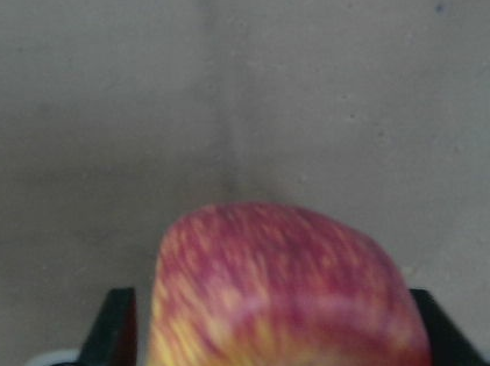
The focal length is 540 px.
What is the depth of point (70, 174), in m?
0.16
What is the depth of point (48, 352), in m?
0.18
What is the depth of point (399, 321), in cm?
10.9
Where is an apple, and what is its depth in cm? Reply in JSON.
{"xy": [284, 314], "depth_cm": 10.4}
